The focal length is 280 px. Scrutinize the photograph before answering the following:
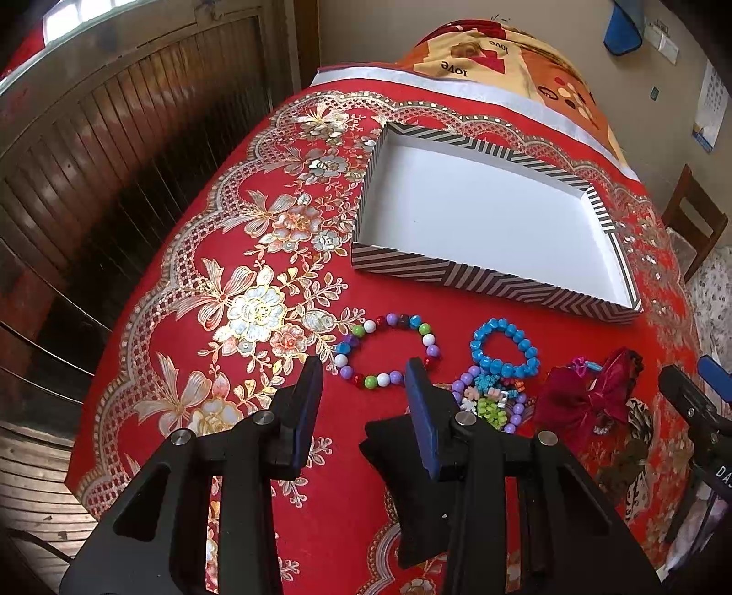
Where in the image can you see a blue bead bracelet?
(503, 350)

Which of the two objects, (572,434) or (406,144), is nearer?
(572,434)

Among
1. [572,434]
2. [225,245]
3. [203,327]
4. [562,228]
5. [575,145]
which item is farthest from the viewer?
[575,145]

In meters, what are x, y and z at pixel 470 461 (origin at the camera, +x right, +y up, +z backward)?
(0.028, -0.042, -0.061)

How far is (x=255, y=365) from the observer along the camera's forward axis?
20.6cm

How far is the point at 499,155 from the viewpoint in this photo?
0.325 metres

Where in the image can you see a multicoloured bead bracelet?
(388, 350)

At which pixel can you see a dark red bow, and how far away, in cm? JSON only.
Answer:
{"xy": [586, 398], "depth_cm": 16.5}

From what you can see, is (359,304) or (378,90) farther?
(378,90)

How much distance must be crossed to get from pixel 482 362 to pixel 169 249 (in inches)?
12.93

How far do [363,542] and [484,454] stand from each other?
156mm

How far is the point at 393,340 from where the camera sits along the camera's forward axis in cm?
21.9

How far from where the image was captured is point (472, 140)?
12.53 inches

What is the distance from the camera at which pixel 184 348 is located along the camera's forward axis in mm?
208

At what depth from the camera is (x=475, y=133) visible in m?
0.357

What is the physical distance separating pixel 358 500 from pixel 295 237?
0.772 ft

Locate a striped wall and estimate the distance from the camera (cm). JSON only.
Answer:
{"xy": [481, 277], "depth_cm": 21.6}

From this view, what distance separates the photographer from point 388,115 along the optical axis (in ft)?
1.212

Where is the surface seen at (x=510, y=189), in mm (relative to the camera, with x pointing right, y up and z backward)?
(198, 147, -319)

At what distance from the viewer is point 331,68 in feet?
1.341

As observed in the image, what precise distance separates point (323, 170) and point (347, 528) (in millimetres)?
365
